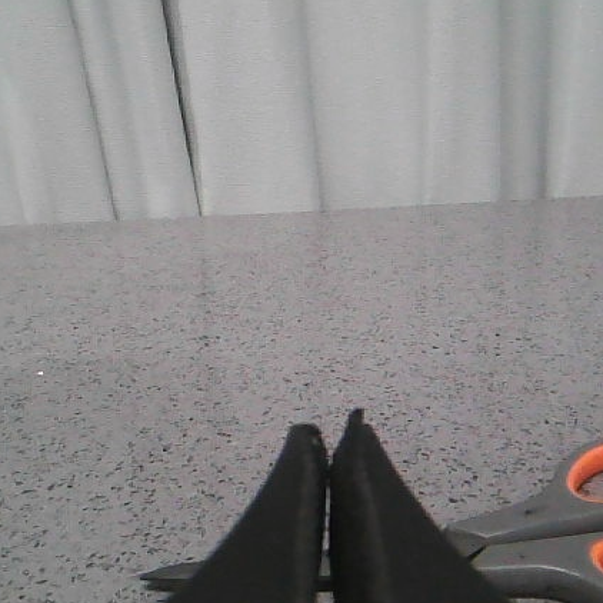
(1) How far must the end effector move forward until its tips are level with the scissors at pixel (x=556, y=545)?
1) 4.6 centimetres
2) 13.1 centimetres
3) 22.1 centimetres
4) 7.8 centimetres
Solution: 4
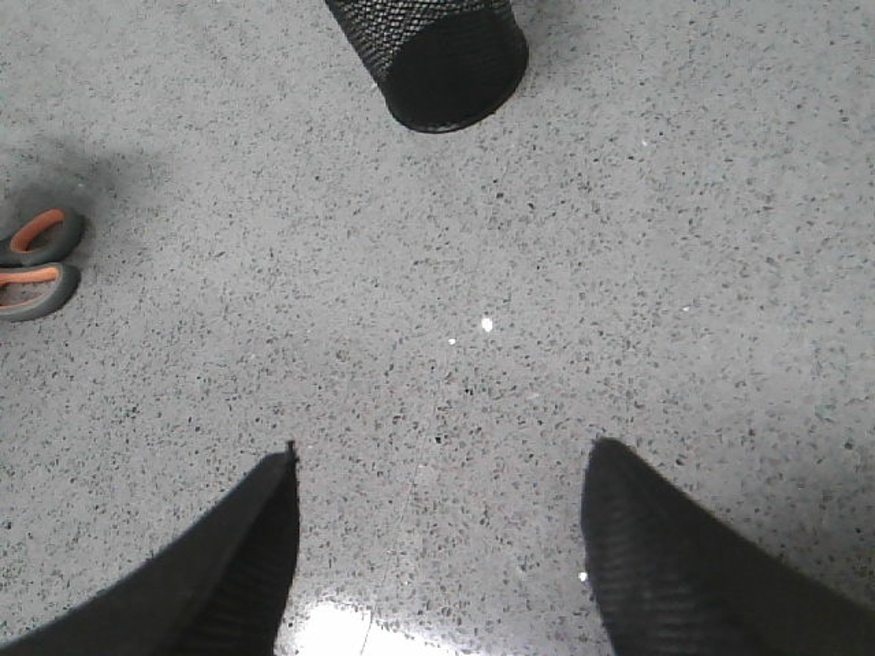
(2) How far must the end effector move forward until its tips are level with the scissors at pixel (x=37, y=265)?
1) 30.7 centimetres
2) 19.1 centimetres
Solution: 1
